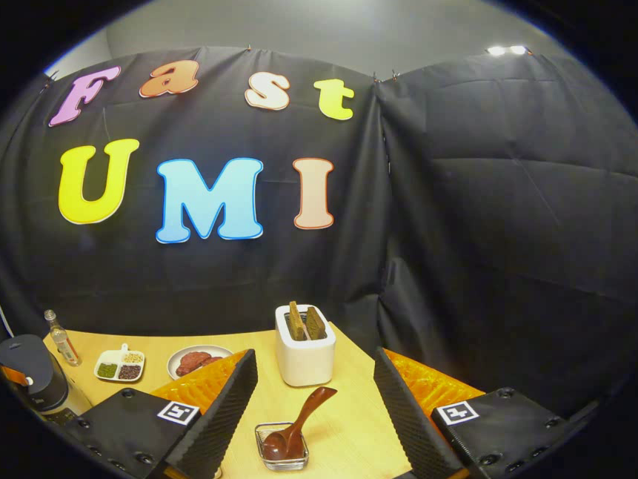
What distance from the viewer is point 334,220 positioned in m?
0.959

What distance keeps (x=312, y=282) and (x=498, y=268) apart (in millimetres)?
703

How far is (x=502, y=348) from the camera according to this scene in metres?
0.557

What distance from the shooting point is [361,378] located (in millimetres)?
507

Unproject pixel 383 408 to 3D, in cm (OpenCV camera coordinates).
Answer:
(14.7, 42.3, 38.4)

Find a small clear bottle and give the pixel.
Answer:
(61, 339)

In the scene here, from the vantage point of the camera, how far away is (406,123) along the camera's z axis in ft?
3.199

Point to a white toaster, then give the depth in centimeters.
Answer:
[305,347], 45.8 centimeters

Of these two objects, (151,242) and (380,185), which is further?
(380,185)

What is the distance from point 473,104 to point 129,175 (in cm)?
133.6

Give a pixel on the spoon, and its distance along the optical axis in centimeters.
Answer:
[301, 421], 25.3 centimeters

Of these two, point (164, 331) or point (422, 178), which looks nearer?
point (164, 331)

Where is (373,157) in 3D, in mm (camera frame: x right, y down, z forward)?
(256, -443, 1047)

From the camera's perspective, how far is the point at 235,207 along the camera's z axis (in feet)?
2.494

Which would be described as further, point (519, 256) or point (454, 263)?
point (454, 263)

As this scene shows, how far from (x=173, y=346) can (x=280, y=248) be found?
21.55 inches

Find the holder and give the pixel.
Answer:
[287, 465]

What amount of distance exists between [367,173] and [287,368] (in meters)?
0.920

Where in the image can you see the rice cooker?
(35, 379)

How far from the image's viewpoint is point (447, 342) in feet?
2.464

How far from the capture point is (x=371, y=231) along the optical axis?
100.5 cm

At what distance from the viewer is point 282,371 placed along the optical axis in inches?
18.76
